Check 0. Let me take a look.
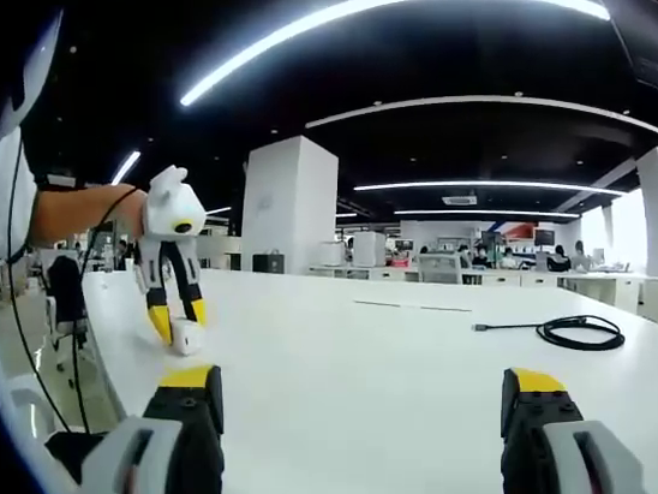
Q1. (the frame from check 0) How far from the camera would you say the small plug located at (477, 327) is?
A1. 13.6in.

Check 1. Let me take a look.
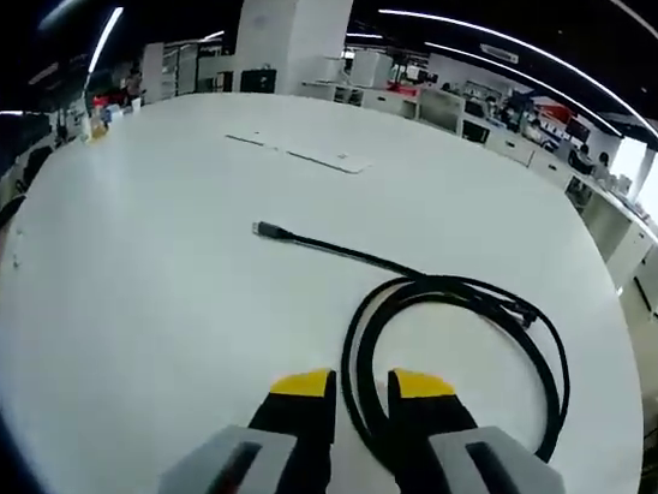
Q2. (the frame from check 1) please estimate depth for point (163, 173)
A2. 12.4in.

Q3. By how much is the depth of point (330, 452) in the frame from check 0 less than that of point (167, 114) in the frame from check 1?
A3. 26.2in.

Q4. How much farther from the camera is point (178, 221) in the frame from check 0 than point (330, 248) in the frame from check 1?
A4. 1.9in.

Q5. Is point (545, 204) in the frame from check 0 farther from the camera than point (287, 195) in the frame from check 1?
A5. Yes.

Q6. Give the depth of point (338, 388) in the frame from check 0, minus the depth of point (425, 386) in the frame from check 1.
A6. 4.5in.

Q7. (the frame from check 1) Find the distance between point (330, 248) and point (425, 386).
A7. 5.3in.

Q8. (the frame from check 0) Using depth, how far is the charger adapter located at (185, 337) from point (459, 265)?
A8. 82.4in.

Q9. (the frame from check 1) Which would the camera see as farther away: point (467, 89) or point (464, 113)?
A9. Point (467, 89).

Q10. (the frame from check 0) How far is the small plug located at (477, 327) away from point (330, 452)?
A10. 13.1in.

